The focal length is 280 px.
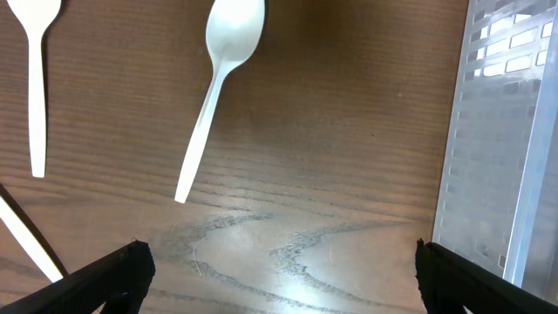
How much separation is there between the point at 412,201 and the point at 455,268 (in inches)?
6.42

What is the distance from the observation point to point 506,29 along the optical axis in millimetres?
167

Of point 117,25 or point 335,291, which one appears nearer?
point 117,25

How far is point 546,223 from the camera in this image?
0.748ft

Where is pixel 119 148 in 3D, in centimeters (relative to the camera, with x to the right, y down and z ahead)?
(-12.1, -0.7, 21.1)

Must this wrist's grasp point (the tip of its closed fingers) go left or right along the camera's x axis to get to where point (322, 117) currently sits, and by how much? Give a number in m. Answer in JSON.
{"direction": "right", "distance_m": 0.032}

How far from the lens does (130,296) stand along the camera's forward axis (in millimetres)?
85

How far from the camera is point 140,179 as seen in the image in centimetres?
21.4

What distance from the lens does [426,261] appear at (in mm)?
87

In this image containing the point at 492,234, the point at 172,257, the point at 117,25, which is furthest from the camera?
the point at 172,257

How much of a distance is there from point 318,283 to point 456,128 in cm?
16.1

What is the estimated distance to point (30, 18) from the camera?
0.635 feet

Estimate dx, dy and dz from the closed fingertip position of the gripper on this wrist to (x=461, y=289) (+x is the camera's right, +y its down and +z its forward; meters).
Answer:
(0.046, -0.001, -0.025)

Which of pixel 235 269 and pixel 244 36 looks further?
pixel 235 269

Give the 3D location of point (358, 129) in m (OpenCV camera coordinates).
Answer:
(0.059, -0.021, 0.216)

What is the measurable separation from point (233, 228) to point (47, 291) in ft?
0.535

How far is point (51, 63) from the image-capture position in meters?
0.201

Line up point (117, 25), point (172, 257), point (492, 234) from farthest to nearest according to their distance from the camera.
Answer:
point (172, 257)
point (117, 25)
point (492, 234)

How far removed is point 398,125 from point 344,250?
0.108 meters

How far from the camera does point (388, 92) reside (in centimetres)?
21.3

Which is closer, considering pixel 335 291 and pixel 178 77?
pixel 178 77

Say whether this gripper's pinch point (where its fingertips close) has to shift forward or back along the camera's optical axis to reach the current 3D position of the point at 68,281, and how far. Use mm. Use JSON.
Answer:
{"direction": "back", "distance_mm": 29}

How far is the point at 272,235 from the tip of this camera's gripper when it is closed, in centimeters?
13.1

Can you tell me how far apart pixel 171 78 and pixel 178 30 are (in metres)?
0.034

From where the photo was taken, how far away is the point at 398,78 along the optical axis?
21.2cm

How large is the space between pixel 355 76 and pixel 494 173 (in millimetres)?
109

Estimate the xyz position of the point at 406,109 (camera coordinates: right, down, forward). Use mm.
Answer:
(96, -37, 215)
